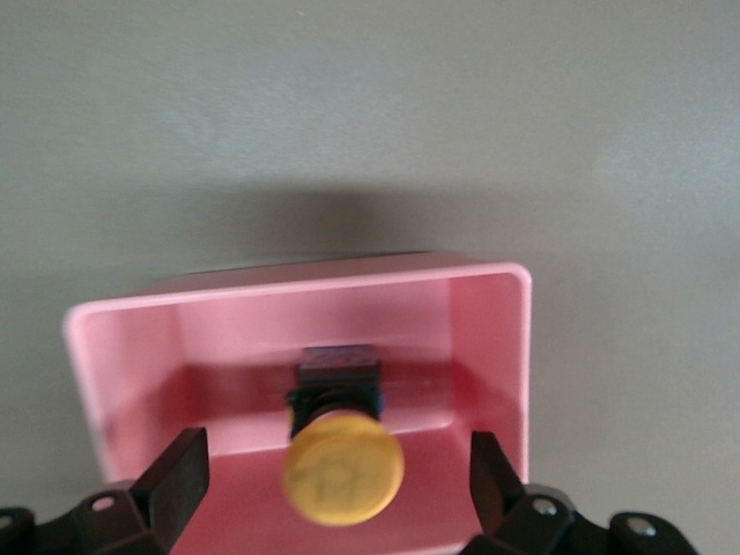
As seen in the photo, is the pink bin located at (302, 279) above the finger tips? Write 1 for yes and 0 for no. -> 1
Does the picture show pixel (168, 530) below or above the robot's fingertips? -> below
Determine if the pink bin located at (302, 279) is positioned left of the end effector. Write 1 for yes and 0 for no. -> 1
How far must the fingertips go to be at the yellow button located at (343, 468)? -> 28 mm
